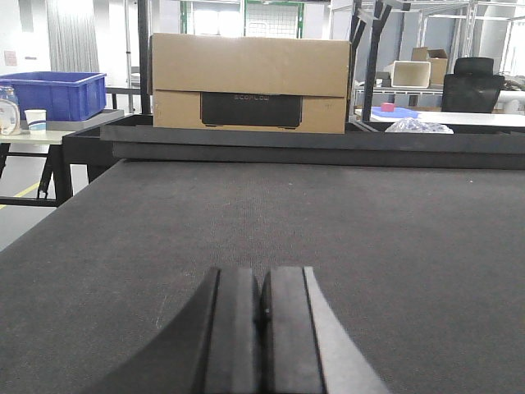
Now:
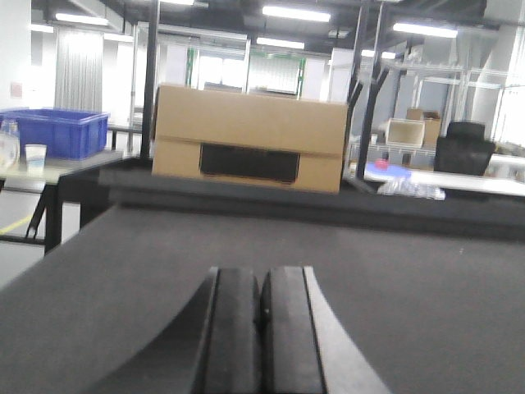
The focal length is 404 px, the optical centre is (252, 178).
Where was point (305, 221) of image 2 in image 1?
[311, 164]
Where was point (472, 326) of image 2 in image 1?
[481, 250]
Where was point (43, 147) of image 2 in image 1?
[43, 111]
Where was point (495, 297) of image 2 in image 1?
[504, 223]
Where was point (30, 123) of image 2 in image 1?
[27, 87]
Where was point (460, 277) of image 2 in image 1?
[469, 207]
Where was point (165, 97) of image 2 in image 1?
[158, 45]
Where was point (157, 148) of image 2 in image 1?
[156, 100]
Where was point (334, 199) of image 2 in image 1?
[340, 140]
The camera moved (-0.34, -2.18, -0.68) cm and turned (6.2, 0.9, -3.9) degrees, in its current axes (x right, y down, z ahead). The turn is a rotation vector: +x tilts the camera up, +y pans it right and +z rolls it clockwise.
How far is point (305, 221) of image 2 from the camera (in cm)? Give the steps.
Match in image 1: (311, 164)
Lens distortion: small
Without the rotation = (311, 164) rotated by (-6.2, -0.9, 3.9) degrees = (304, 212)
Disparity in y = 212 - 221 = -9 px, too small to triangulate
Estimated depth ≈ 95.6 cm
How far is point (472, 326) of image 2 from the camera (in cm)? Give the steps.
Match in image 1: (481, 250)
Lens distortion: small
Without the rotation = (481, 250) rotated by (-6.2, -0.9, 3.9) degrees = (472, 311)
Disparity in y = 311 - 326 = -15 px
Pixels from centre = 311 - 178 = 133 px
Depth = (focal length · move down - pixels from centre · move ahead) / disparity = (404 · (-2.18) - 133 · (-0.68)) / (-15) = (-880.72 - (-90.44)) / (-15) = -790.28 / (-15) = 52.7 cm
